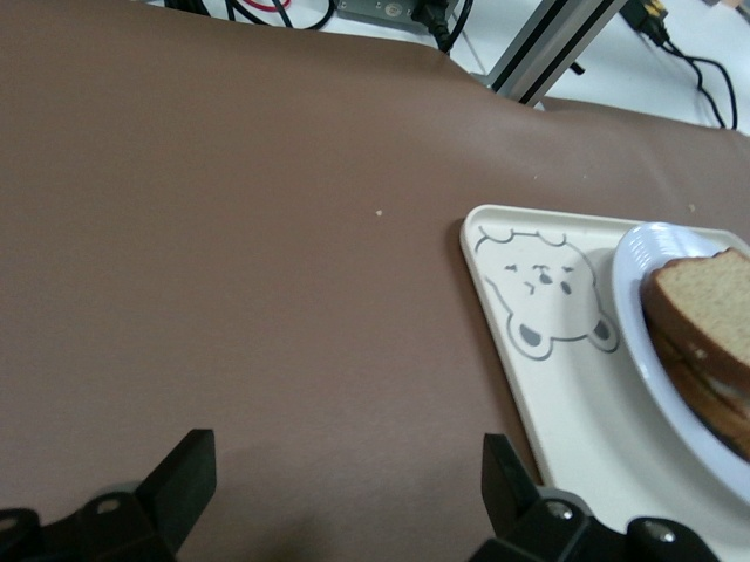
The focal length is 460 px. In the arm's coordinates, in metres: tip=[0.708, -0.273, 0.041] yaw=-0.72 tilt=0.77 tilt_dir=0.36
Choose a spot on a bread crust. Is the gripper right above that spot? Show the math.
Bread crust: pixel (704, 354)
Where the gripper would land: (313, 478)
Gap right in the image ≈ 0.217 m
Gap up in the image ≈ 0.072 m
Image right, in the arm's axes = (cos(yaw), sin(yaw)) = (cos(-0.72), sin(-0.72)) = (0.752, -0.659)
Image up, in the arm's axes = (-sin(yaw), cos(yaw)) = (0.659, 0.752)
Move = gap right * image right + gap up * image up = 0.217 * (0.752, -0.659) + 0.072 * (0.659, 0.752) = (0.211, -0.089) m
Target = tip + move = (0.708, -0.273) + (0.211, -0.089) = (0.919, -0.362) m
Length of the move = sqrt(0.211^2 + (-0.089)^2) = 0.229 m
Lined up (within 0.02 m)? 0.229 >= 0.02, so no
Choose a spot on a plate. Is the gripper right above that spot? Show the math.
Plate: pixel (649, 245)
Where the gripper would land: (313, 478)
Gap right in the image ≈ 0.238 m
Gap up in the image ≈ 0.171 m
Image right, in the arm's axes = (cos(yaw), sin(yaw)) = (cos(-0.72), sin(-0.72)) = (0.752, -0.659)
Image up, in the arm's axes = (-sin(yaw), cos(yaw)) = (0.659, 0.752)
Move = gap right * image right + gap up * image up = 0.238 * (0.752, -0.659) + 0.171 * (0.659, 0.752) = (0.292, -0.028) m
Target = tip + move = (0.708, -0.273) + (0.292, -0.028) = (1.000, -0.301) m
Length of the move = sqrt(0.292^2 + (-0.028)^2) = 0.293 m
Lined up (within 0.02 m)? 0.293 >= 0.02, so no
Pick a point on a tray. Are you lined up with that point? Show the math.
Tray: pixel (605, 445)
Where the gripper would land: (313, 478)
Gap right in the image ≈ 0.181 m
Gap up in the image ≈ 0.029 m
Image right, in the arm's axes = (cos(yaw), sin(yaw)) = (cos(-0.72), sin(-0.72)) = (0.752, -0.659)
Image up, in the arm's axes = (-sin(yaw), cos(yaw)) = (0.659, 0.752)
Move = gap right * image right + gap up * image up = 0.181 * (0.752, -0.659) + 0.029 * (0.659, 0.752) = (0.155, -0.097) m
Target = tip + move = (0.708, -0.273) + (0.155, -0.097) = (0.863, -0.370) m
Length of the move = sqrt(0.155^2 + (-0.097)^2) = 0.183 m
Lined up (within 0.02 m)? 0.183 >= 0.02, so no
